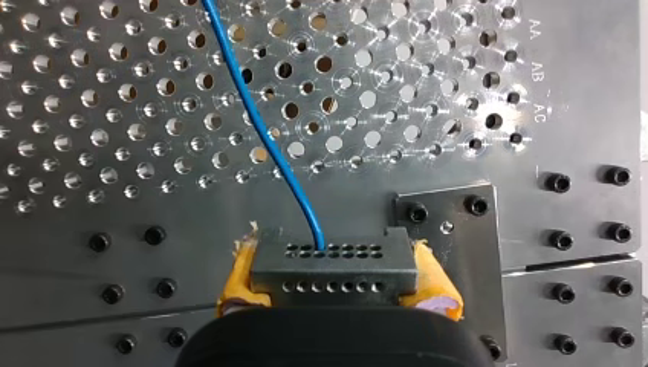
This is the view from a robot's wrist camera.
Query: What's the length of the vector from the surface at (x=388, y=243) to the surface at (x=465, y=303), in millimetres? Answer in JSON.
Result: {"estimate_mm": 147}
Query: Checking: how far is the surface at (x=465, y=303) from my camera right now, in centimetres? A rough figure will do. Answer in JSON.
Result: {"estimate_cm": 25}
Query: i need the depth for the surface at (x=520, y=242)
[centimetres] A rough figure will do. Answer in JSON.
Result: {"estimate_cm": 24}
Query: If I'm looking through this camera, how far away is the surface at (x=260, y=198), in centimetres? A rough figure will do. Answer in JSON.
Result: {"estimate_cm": 24}
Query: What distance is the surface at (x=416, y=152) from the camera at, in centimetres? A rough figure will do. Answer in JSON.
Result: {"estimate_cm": 24}
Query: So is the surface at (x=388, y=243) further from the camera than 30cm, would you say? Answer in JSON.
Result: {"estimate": false}
